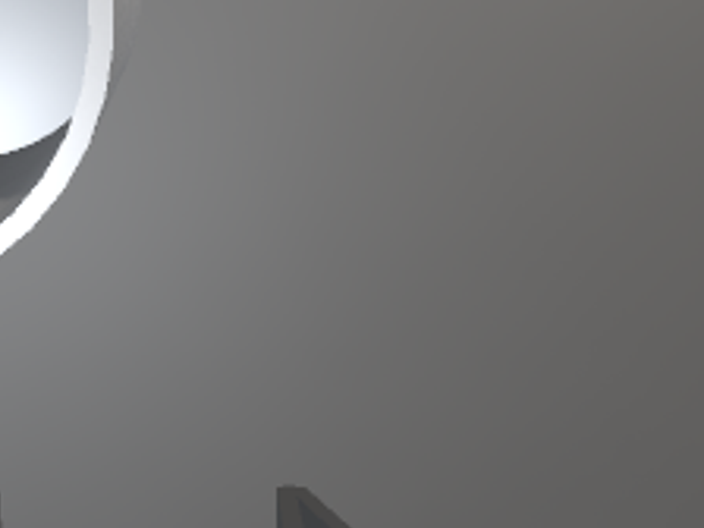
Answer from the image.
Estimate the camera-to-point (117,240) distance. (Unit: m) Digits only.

0.199

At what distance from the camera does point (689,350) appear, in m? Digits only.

0.237

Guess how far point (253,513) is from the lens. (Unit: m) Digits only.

0.230

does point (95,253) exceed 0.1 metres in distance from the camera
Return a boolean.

True

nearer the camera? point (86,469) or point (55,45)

point (55,45)

